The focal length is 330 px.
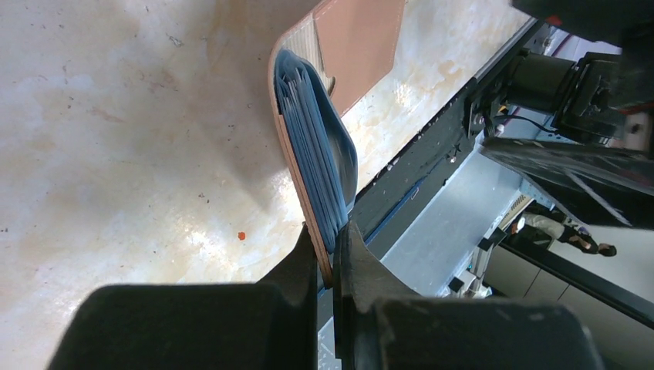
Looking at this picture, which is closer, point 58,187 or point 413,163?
point 58,187

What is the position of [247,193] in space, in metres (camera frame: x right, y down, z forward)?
(-0.050, 0.005, 0.195)

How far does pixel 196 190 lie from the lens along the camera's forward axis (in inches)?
6.66

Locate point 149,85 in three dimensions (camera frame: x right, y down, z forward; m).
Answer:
(-0.073, -0.039, 0.131)

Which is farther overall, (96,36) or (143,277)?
(143,277)

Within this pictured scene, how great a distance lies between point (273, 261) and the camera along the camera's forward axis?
24.3 centimetres

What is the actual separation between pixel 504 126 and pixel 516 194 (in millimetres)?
458

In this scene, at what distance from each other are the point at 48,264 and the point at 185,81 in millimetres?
93

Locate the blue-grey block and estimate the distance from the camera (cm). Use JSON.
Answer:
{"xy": [312, 131], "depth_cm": 11.4}

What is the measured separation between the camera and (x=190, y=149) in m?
0.156

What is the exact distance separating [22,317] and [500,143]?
22.3cm

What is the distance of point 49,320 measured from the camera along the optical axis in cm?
14.4

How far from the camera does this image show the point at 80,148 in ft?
0.406

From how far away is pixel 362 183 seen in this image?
287 millimetres

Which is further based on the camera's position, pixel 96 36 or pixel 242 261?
pixel 242 261

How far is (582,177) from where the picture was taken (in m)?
0.157

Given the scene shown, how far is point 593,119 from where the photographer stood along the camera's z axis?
0.330 m

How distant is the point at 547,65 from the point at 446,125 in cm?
13.9
